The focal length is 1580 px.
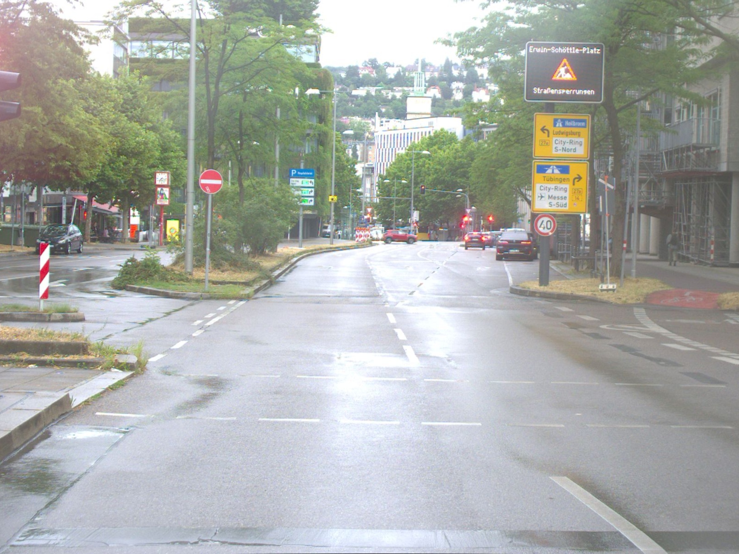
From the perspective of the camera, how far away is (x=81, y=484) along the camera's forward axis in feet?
33.0

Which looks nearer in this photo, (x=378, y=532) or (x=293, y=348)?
(x=378, y=532)

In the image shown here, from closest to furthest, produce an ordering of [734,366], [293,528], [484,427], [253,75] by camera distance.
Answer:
1. [293,528]
2. [484,427]
3. [734,366]
4. [253,75]

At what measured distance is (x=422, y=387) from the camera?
16.8 metres

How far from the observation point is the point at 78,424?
1261 cm

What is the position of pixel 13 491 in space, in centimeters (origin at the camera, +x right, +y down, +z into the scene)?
(-222, 133, 984)

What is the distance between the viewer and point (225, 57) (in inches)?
1998

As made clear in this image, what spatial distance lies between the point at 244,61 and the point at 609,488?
43.2 meters

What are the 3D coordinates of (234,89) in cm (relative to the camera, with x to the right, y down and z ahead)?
(-499, -690, 5856)

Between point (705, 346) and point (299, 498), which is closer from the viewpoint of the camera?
point (299, 498)

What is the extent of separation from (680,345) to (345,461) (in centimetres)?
1444

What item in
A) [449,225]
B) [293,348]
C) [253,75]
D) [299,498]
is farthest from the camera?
[253,75]

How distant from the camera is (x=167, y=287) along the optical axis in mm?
40282

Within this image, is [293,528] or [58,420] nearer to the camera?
[293,528]

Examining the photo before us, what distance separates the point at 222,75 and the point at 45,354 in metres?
32.6

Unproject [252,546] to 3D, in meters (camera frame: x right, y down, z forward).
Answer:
(-0.59, 1.36, 8.03)

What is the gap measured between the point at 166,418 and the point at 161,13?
117 feet

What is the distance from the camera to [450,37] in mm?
47890

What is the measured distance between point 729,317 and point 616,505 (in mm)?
24767

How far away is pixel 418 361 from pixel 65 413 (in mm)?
7937

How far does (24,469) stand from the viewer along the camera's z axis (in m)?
10.7

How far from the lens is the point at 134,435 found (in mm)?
12153

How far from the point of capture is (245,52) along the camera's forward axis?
51798 mm
